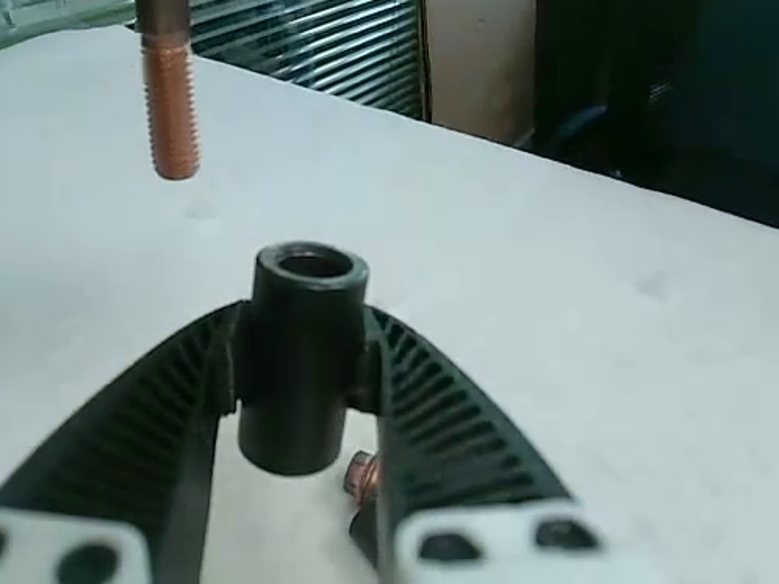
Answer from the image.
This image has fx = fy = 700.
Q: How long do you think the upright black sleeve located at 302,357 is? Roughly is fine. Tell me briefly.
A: It's 41 mm long.
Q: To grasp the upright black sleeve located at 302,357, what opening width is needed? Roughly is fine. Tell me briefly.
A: Approximately 22 mm.
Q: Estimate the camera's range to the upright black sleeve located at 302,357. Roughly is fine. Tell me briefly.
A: Maybe 118 mm.
